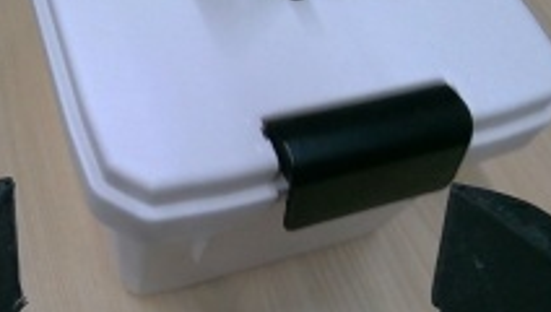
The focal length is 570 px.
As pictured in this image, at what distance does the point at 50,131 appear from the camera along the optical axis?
318mm

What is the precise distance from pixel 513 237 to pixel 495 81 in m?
0.14

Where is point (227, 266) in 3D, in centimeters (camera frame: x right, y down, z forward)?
(-2.5, 5.6, 28.5)

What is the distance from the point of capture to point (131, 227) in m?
0.17

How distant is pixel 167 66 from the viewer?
7.23 inches

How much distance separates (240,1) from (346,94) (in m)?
0.05

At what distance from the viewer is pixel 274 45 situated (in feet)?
0.66

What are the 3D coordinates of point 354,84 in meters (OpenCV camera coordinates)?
(0.026, -0.024, 0.200)

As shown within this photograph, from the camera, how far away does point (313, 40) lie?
0.20m

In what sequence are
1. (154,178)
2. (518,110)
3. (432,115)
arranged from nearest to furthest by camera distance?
(154,178), (432,115), (518,110)

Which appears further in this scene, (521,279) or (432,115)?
(432,115)

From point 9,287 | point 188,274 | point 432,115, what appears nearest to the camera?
point 9,287

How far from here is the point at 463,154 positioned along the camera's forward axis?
205 millimetres

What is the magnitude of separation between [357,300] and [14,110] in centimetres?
22.6

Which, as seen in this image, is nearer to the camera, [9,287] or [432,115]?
[9,287]

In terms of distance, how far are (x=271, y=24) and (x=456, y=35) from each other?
70mm

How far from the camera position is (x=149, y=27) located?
0.622 ft

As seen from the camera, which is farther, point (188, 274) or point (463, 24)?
point (188, 274)

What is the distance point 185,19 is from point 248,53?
2.5 centimetres

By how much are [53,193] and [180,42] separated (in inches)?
6.09

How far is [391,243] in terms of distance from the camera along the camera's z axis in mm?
341

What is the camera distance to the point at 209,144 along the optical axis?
0.17 metres

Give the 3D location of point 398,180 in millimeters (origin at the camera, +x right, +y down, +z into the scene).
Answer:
(40, 8, 200)
